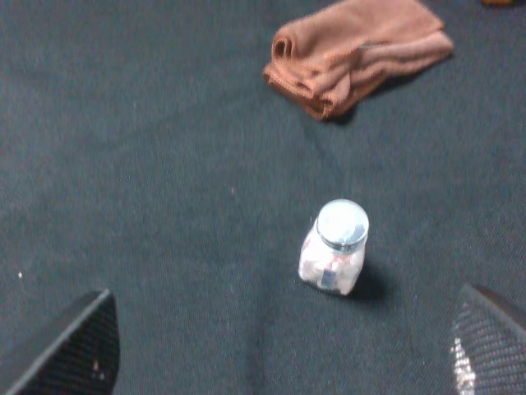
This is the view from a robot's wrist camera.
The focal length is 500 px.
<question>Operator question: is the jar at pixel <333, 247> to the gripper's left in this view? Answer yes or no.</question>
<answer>No.</answer>
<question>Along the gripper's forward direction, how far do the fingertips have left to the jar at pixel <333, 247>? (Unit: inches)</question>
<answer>6.4 inches.</answer>
